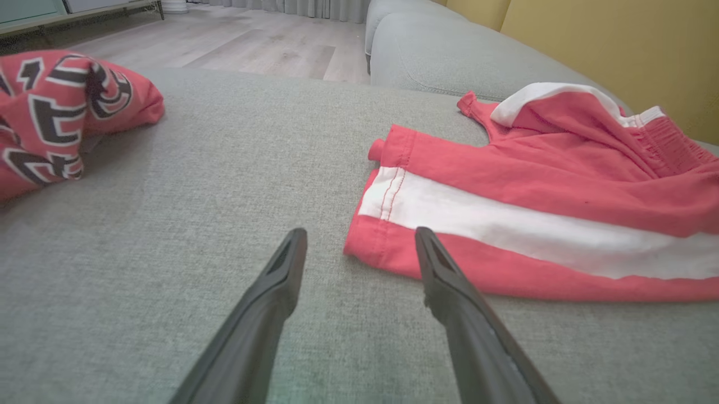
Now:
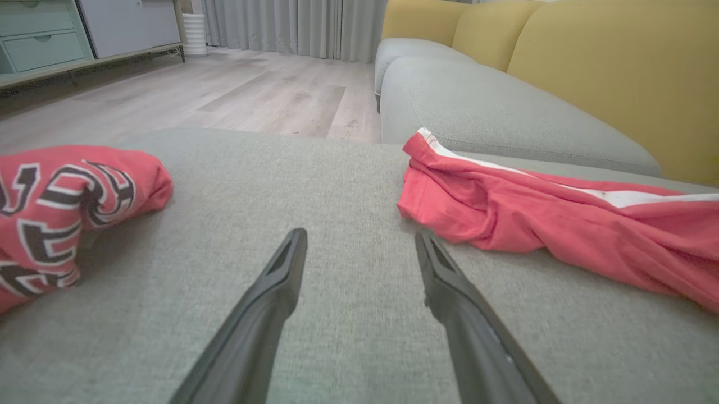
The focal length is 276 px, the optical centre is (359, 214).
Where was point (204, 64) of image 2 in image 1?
[184, 21]
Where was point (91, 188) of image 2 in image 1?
[95, 69]
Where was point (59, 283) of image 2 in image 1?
[65, 171]
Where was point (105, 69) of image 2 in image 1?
[80, 26]
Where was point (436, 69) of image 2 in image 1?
[428, 24]
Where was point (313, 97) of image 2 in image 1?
[301, 56]
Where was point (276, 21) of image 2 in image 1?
out of view
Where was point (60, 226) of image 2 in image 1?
[68, 105]
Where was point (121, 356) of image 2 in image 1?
[128, 224]
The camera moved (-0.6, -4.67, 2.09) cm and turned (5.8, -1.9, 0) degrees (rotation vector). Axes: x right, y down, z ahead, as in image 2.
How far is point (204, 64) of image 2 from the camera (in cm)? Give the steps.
Same point in image 1: (184, 21)
Lens distortion: too large to triangulate
Depth by eye: about 236.3 cm
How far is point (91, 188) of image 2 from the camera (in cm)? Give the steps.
Same point in image 1: (95, 69)
Lens distortion: too large to triangulate
Depth by eye: about 11.8 cm
